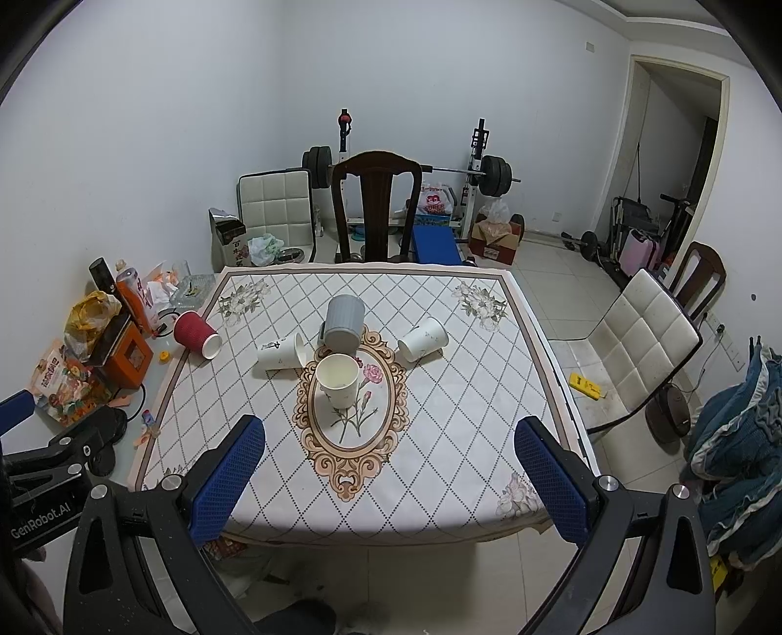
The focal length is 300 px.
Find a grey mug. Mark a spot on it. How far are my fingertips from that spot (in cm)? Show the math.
Where the fingertips would meet: pixel (390, 415), depth ~ 12.9 cm
Grey mug: pixel (343, 323), depth ~ 61.0 cm
Forward = object depth - fingertip depth = 61.0 - 12.9 = 48.1 cm
Right of the fingertips ~ -9.0 cm
Down from the fingertips ~ -5.5 cm
Distance = sqrt(forward**2 + right**2 + down**2) = sqrt(48.1**2 + (-9.0)**2 + (-5.5)**2) = 49.2 cm
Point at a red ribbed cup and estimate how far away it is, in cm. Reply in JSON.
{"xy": [196, 333], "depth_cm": 58.4}
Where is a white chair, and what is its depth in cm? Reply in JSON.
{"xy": [640, 352], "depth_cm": 83.1}
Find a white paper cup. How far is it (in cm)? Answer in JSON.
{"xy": [337, 379], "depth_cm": 52.4}
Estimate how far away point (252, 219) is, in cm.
146.1
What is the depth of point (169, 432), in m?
0.48
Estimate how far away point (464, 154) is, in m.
2.14
